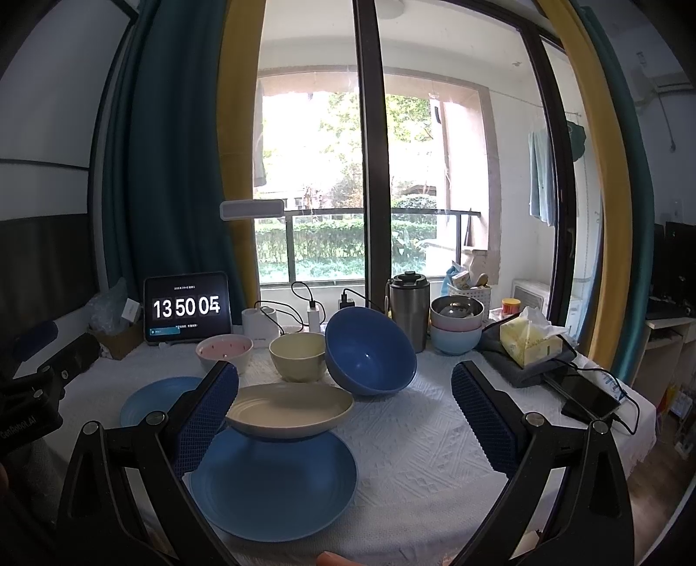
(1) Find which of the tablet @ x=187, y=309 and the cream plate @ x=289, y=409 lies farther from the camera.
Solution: It would be the tablet.
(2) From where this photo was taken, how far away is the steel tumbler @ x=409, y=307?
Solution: About 21 inches.
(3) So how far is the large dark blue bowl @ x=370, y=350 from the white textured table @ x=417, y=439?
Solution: approx 8 inches
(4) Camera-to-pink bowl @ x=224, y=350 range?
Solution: Close to 20 inches.
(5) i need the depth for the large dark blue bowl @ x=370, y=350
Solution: 19 inches.
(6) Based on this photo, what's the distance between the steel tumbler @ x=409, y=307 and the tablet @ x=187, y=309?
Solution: My estimate is 21 inches.
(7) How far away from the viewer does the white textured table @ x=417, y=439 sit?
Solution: 12 inches, roughly.
